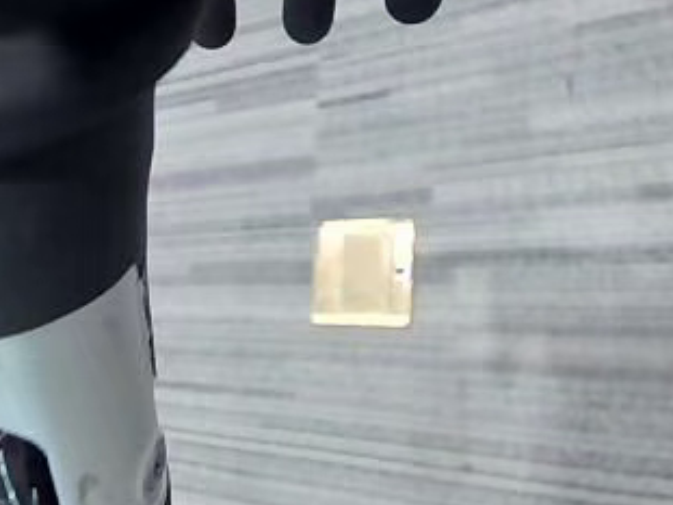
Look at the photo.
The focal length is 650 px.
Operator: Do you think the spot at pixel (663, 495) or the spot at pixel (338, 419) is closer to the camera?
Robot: The spot at pixel (663, 495)
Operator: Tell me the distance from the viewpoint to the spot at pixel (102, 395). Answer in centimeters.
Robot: ~7.0 centimeters
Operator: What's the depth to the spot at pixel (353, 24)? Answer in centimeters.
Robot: ~76.7 centimeters
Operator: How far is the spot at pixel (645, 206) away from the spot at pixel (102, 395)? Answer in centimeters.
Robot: ~61.7 centimeters
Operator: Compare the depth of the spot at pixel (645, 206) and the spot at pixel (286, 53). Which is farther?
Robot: The spot at pixel (286, 53)
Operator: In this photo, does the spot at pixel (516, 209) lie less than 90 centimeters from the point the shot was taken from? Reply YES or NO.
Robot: YES
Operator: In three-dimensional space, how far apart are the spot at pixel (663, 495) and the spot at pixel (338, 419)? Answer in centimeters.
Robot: ~28.1 centimeters
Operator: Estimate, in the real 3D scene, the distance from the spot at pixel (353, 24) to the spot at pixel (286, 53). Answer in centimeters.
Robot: ~9.5 centimeters
